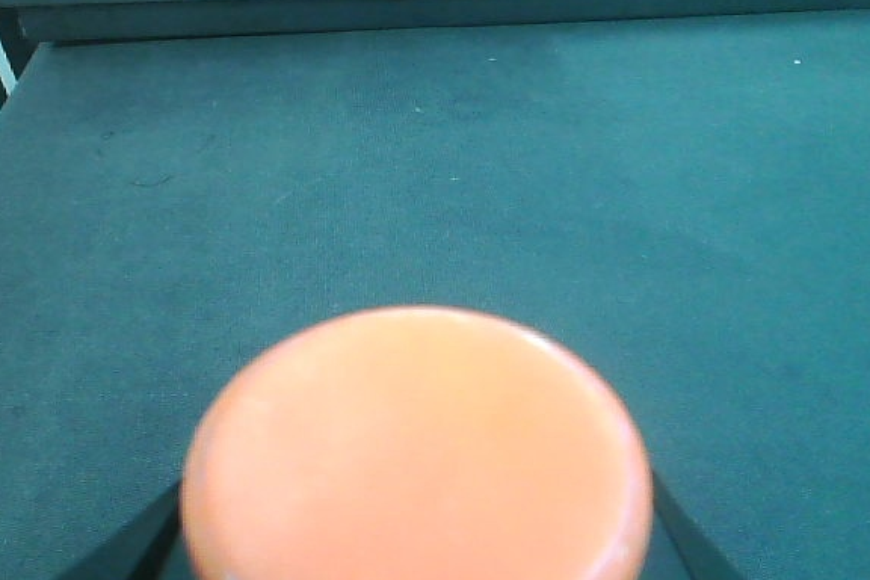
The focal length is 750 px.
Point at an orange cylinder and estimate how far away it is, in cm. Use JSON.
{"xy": [419, 493], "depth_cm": 7.6}
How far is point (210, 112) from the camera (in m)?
0.719
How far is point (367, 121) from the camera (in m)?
0.700
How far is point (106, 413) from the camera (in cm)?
47.1
